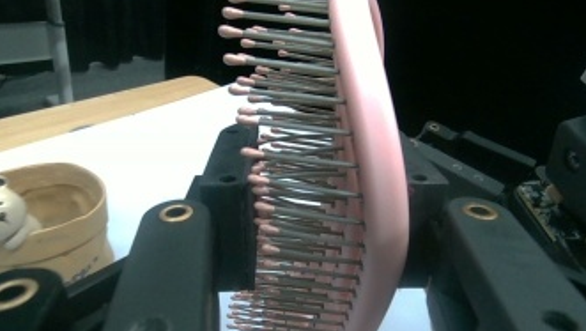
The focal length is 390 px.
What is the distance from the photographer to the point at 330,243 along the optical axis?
0.275 ft

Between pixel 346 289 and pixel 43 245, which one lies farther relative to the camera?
pixel 43 245

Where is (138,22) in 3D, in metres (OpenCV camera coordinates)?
(-0.895, -0.833, 2.243)

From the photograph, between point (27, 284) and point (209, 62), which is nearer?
point (27, 284)

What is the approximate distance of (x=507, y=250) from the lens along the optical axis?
64 millimetres

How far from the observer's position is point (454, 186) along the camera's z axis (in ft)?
0.571

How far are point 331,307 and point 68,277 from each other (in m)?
0.202

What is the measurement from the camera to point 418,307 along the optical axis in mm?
317

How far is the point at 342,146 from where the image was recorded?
83 mm

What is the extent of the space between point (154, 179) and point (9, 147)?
0.535 feet

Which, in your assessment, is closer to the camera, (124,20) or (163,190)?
(163,190)

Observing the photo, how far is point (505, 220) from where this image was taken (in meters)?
0.073

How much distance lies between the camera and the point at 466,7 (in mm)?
948

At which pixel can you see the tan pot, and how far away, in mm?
(27, 222), 200 mm

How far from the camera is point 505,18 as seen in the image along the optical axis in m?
0.894

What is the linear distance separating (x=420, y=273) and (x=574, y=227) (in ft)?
0.335

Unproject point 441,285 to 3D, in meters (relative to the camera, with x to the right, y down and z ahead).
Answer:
(0.031, 0.025, 0.078)

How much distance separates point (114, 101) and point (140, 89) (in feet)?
0.194
